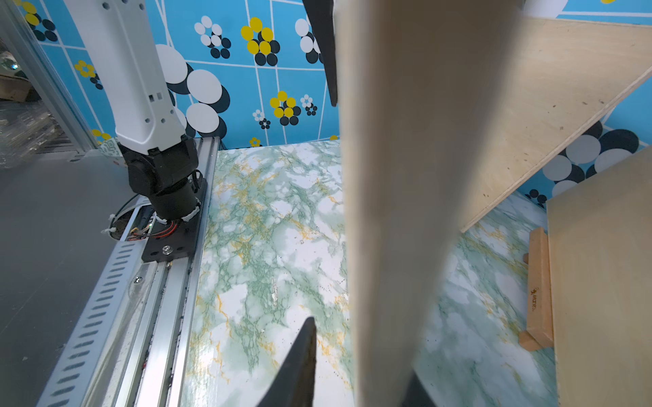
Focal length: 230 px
range to the spot at pixel 138,131 - 0.287m
which nearer the spot at pixel 517,173 or the spot at pixel 182,386 - the spot at pixel 182,386
lens-to-spot at pixel 515,275 distance - 0.387m
which nearer the spot at pixel 566,117 or the spot at pixel 309,126 - the spot at pixel 566,117
measured distance the spot at pixel 566,117 to the spot at pixel 182,386 - 0.529m
distance from camera to the spot at pixel 240,360 - 0.261m
